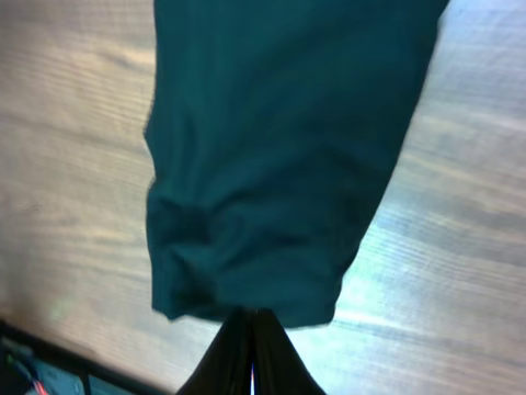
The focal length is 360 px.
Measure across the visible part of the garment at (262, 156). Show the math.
Actual span ~ 17.7 cm
Opposite edges: (149, 149), (393, 165)
Span in pixels = sqrt((393 - 149)**2 + (165 - 149)**2) = 245 px
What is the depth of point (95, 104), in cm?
27.9
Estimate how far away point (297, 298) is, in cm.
27.4
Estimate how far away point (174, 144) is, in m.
0.256
